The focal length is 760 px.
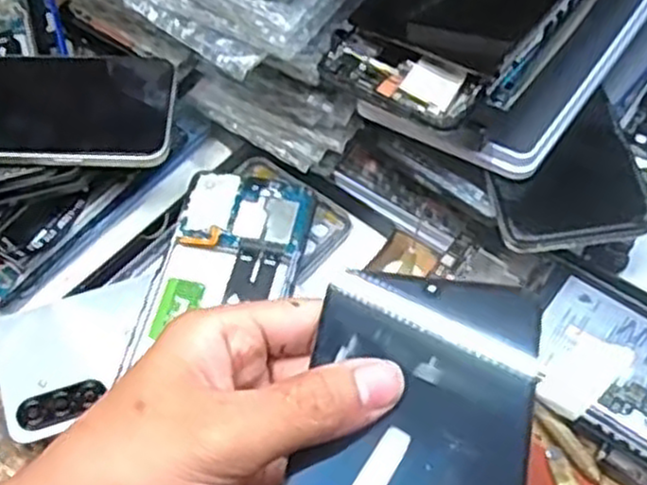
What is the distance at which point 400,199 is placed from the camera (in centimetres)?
43.4

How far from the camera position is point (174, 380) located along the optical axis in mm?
241

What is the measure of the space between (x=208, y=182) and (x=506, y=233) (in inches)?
6.37

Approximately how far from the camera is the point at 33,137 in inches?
15.40

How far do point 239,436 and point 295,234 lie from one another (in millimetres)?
192

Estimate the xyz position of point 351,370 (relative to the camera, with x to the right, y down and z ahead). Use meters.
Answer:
(0.008, 0.042, 0.242)

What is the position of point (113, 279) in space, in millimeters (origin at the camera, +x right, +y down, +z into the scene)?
(-115, 20, 400)

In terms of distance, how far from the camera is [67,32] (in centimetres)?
45.6

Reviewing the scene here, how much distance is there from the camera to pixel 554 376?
0.374 m

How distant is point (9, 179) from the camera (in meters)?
0.390

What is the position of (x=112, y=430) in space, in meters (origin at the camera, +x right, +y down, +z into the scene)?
(-0.067, 0.059, 0.228)

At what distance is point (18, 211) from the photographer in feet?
1.281

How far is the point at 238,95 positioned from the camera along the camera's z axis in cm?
44.3

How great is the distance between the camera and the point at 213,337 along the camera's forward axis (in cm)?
26.0

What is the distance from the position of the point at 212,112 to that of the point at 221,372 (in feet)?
0.740
